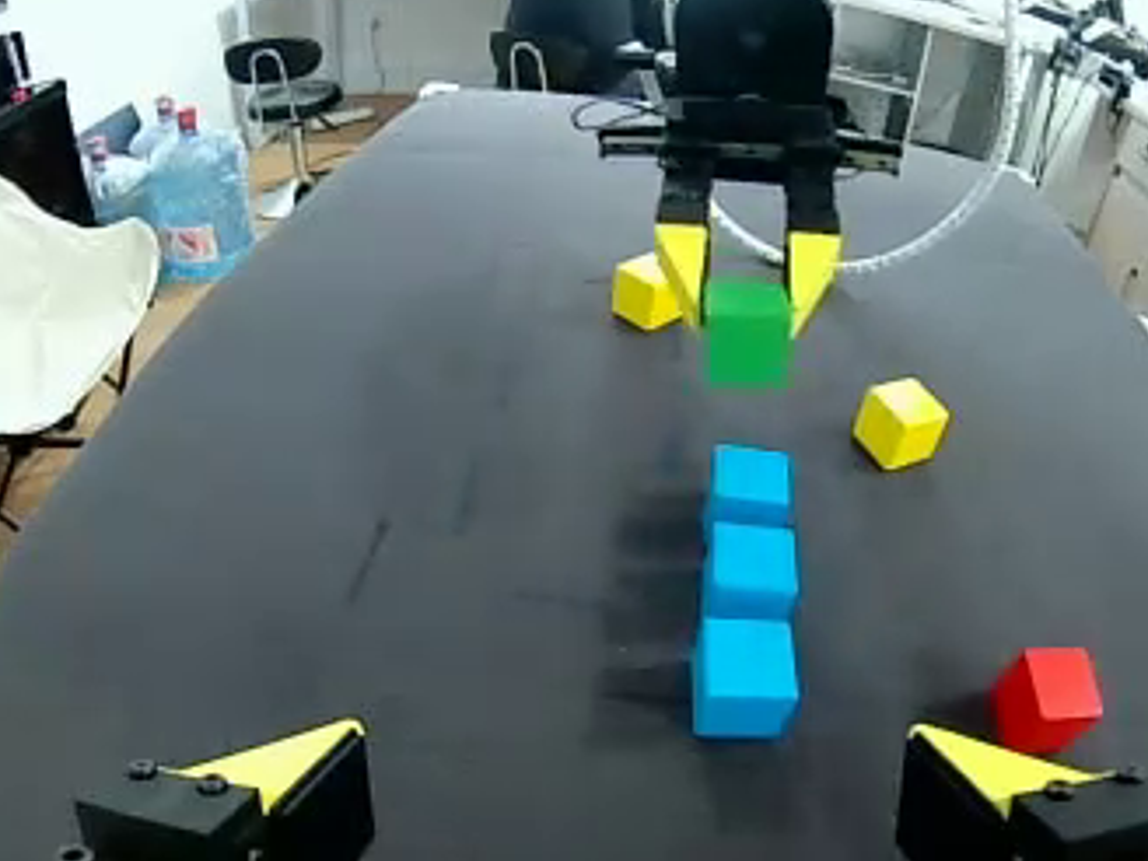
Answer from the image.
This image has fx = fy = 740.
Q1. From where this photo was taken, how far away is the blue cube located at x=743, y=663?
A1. approx. 9.1 in

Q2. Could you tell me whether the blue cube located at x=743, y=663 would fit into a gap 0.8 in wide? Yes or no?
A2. no

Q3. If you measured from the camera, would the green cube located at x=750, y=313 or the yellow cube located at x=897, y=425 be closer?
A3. the green cube

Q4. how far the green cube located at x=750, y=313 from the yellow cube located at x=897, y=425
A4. approx. 4.7 in

